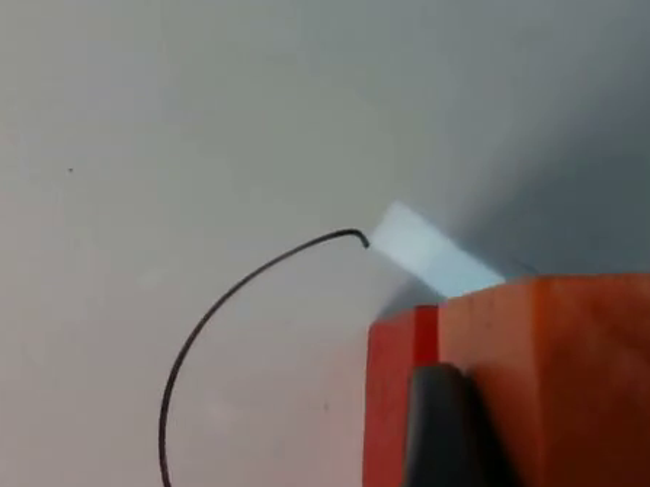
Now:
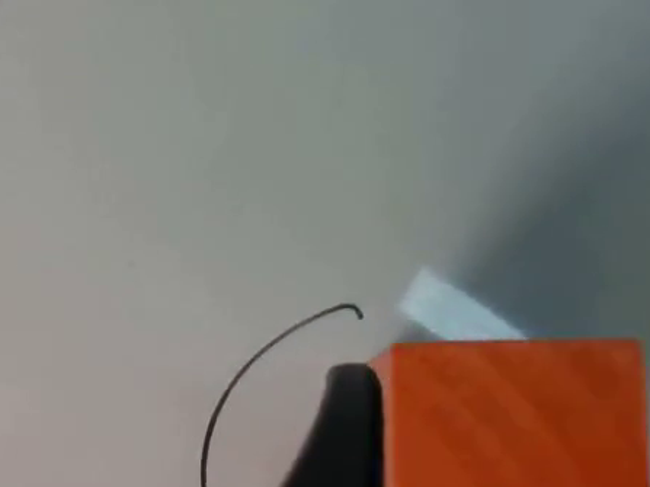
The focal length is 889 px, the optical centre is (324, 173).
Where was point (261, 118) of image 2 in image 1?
[240, 7]
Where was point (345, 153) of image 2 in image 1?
[342, 54]
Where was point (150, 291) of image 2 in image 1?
[98, 213]
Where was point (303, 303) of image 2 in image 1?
[286, 233]
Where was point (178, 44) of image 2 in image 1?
out of view
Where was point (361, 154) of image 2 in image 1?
[362, 56]
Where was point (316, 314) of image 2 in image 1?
[302, 248]
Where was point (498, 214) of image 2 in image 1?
[524, 134]
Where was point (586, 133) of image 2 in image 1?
[633, 40]
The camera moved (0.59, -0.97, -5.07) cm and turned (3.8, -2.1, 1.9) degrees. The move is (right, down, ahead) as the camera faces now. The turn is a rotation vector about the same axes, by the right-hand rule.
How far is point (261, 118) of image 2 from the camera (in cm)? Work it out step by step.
Same point in image 1: (240, 7)
Lens distortion: small
With the camera's turn undone = (240, 7) rotated by (-3.8, 2.1, -1.9) degrees = (269, 70)
Disparity in y = 70 − 118 = -48 px
Pixels from centre = 70 − 173 = -103 px
Depth = (focal length × move down − pixels from centre × move ahead) ÷ disparity = (889 × (-0.97) − (-103) × (-5.07)) ÷ (-48) = (-862.33 − 522.21) ÷ (-48) = -1384.54 ÷ (-48) = 28.8 cm
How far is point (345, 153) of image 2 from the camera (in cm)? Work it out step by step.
Same point in image 1: (342, 54)
Lens distortion: small
With the camera's turn undone = (342, 54) rotated by (-3.8, 2.1, -1.9) degrees = (371, 112)
Disparity in y = 112 − 153 = -41 px
Pixels from centre = 112 − 173 = -61 px
Depth = (focal length × move down − pixels from centre × move ahead) ÷ disparity = (889 × (-0.97) − (-61) × (-5.07)) ÷ (-41) = (-862.33 − 309.27) ÷ (-41) = -1171.6 ÷ (-41) = 28.6 cm
